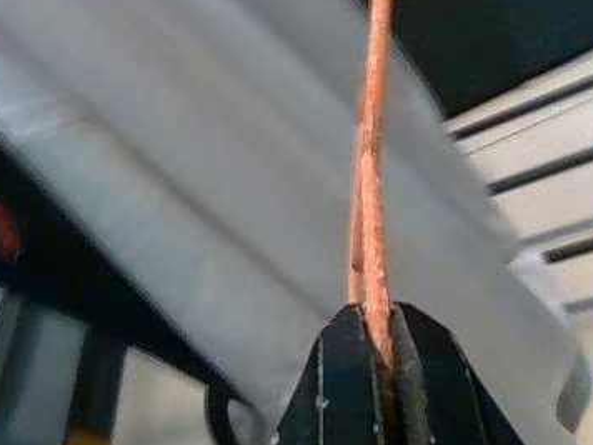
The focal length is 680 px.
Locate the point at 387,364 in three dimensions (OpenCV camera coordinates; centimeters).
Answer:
(1.2, 1.9, 8.7)

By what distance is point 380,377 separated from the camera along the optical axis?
0.276ft

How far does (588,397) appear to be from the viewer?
0.752 meters

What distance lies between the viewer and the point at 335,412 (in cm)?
7.6

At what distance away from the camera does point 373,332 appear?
9.4 cm

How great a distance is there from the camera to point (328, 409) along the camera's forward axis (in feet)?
0.250

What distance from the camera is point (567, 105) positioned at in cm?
93.6

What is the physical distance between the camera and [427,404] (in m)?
0.074

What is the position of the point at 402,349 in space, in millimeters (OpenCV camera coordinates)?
(14, 17, 87)

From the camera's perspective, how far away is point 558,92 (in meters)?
0.949

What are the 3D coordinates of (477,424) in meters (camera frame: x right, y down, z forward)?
(0.020, 0.023, 0.073)

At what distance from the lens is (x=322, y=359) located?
0.085 m
